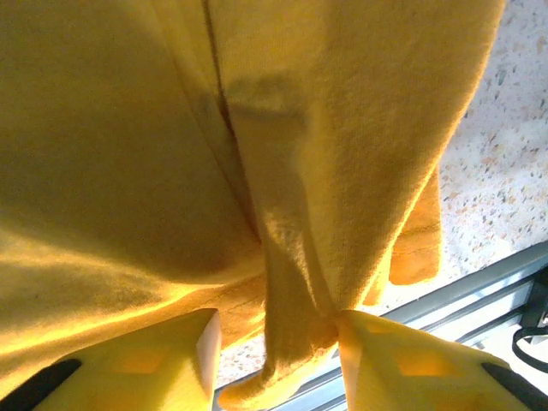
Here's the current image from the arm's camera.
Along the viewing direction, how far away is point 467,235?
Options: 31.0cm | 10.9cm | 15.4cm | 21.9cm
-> 15.4cm
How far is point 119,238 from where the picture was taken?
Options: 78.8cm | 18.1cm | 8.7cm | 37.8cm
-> 8.7cm
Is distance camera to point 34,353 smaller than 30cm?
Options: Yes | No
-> Yes
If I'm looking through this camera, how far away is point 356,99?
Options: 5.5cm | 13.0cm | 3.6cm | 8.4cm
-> 8.4cm
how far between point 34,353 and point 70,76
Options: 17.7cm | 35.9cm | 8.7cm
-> 8.7cm
